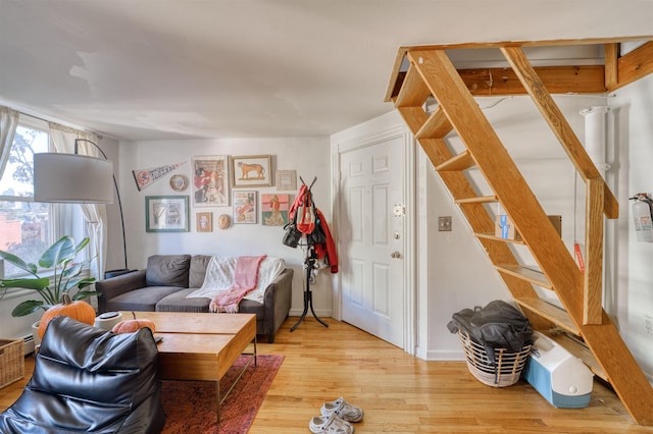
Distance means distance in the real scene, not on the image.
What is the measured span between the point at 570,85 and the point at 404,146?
1.30 metres

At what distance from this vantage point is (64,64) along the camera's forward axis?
186cm

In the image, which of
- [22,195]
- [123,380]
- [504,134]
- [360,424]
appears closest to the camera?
[123,380]

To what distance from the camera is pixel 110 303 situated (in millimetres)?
2902

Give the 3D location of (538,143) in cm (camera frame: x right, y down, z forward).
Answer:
(169, -59, 229)

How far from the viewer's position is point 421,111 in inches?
91.1

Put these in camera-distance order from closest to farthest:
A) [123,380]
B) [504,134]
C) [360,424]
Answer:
[123,380] < [360,424] < [504,134]

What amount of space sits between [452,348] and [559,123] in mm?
1913

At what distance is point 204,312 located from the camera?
2.83 metres

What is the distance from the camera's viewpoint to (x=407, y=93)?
2.09 m

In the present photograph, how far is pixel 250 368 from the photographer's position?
7.80 feet

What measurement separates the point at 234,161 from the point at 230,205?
565mm

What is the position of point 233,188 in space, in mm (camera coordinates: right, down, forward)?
(-1200, -361, 3684)

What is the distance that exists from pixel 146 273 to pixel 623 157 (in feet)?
15.4

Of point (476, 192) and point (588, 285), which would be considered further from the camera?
point (476, 192)

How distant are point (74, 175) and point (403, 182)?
2.45m

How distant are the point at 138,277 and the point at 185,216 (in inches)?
34.9

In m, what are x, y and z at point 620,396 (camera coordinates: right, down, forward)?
(1.73, 1.06, 1.68)

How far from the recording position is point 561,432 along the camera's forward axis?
1672mm

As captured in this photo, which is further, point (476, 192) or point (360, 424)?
point (476, 192)

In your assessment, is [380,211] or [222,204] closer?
[380,211]

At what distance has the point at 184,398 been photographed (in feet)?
6.57

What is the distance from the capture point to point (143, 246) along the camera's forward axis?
3781 mm
